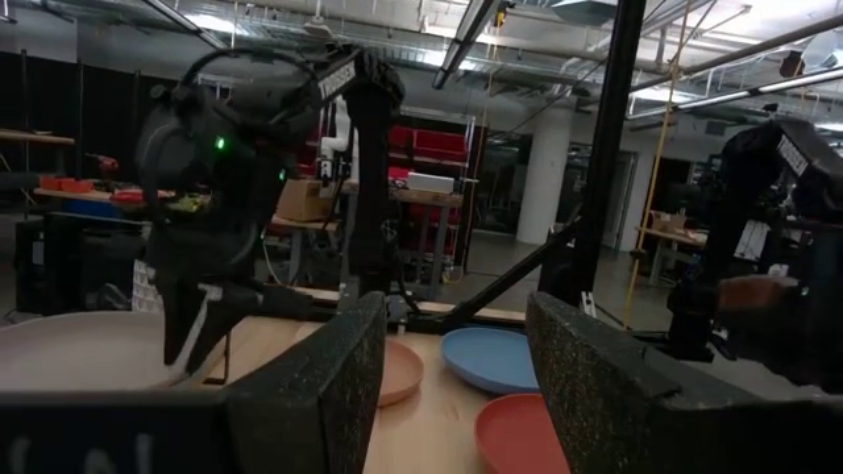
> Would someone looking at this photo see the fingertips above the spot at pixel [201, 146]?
No.
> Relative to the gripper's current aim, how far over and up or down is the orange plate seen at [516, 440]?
89 millimeters to the right and 306 millimeters down.
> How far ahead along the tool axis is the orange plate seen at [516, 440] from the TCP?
264 millimeters.
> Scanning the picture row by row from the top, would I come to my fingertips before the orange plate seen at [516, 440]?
Yes.
